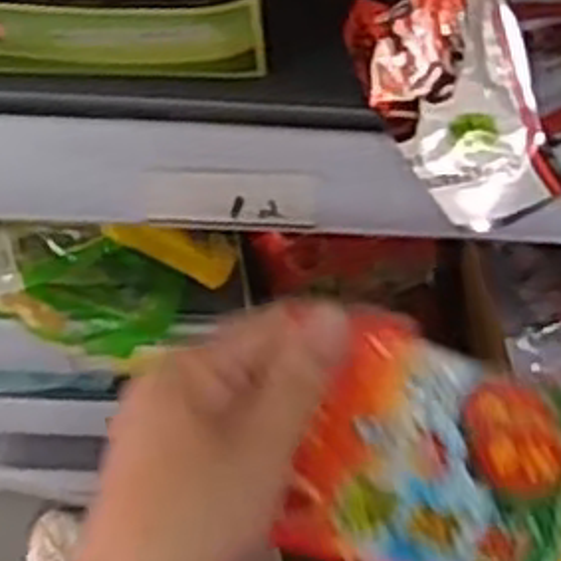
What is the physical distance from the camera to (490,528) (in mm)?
430

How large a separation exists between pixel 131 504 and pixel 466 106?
0.529 ft

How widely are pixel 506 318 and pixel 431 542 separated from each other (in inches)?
9.31

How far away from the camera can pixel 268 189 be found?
0.398 meters

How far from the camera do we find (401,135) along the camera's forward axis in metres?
0.365

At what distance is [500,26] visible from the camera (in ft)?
1.083

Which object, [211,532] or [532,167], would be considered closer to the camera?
[532,167]

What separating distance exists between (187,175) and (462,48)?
0.107 meters

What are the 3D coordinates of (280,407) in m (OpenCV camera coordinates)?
(0.000, 0.042, 0.404)

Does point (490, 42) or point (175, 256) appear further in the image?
point (175, 256)

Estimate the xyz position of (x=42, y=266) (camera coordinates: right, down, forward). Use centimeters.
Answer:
(-12.2, -0.7, 62.9)

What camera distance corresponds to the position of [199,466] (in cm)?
39.0

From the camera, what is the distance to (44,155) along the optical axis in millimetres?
399

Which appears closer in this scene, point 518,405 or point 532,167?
point 532,167

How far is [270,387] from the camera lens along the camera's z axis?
405mm

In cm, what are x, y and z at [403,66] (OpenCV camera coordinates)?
(3.6, -6.3, 35.4)

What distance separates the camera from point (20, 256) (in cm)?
62.2

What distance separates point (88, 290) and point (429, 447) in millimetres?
291

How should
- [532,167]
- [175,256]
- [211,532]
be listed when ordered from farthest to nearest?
[175,256]
[211,532]
[532,167]

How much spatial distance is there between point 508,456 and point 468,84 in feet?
0.484

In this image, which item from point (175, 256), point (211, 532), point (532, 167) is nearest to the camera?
point (532, 167)

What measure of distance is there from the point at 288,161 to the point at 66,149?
0.239 feet

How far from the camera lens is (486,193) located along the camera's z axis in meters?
0.352
